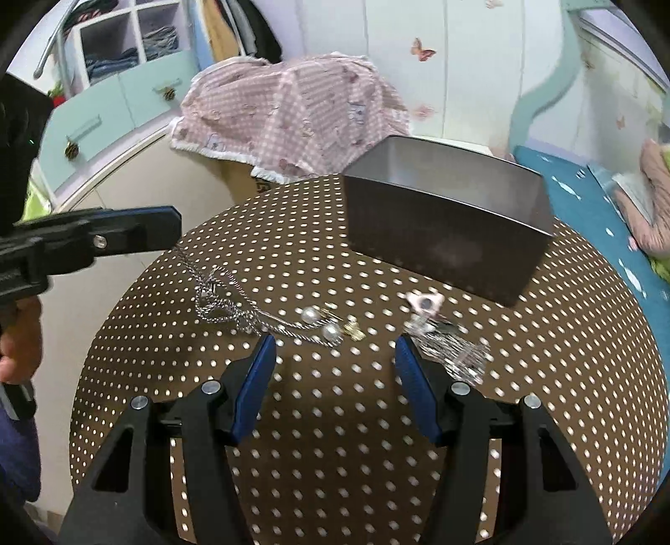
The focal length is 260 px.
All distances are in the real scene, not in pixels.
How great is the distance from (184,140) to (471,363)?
983mm

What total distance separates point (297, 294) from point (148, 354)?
13.4 cm

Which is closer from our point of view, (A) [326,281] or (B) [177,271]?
(A) [326,281]

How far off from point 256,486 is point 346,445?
0.056 m

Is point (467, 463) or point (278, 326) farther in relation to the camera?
point (278, 326)

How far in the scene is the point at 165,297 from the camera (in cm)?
20.1

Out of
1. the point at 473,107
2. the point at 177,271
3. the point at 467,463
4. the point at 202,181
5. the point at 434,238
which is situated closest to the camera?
the point at 467,463

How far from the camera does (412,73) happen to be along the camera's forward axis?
974 mm

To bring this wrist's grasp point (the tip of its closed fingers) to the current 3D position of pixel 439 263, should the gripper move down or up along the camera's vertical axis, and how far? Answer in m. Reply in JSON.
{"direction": "up", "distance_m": 0.043}

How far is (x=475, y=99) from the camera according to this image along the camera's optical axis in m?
0.949

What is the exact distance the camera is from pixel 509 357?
0.131 meters

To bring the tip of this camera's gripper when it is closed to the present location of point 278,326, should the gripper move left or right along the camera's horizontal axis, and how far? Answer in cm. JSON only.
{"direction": "left", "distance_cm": 3.9}

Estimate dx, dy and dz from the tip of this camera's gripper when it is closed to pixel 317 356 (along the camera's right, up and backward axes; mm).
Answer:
(-12, -15, -24)

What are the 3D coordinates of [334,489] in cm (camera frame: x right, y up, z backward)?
(0.0, -11.0, -9.7)

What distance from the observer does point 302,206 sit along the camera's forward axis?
0.865 feet

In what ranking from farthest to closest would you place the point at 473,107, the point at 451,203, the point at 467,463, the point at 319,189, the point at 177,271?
1. the point at 473,107
2. the point at 319,189
3. the point at 177,271
4. the point at 451,203
5. the point at 467,463

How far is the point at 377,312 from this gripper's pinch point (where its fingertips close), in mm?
49

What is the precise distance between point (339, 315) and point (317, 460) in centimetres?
9.4

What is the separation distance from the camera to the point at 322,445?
0.378ft

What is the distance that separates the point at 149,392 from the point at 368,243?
203mm

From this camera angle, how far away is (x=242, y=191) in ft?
3.286

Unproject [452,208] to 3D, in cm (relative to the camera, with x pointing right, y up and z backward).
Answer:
(6.7, 3.7, -13.3)

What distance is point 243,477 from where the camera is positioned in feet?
0.337

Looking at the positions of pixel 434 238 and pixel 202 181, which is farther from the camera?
pixel 202 181

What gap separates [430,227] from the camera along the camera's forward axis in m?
0.151

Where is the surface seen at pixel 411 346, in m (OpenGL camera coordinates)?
(0.033, -0.032, -0.106)

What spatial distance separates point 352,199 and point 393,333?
0.093 meters
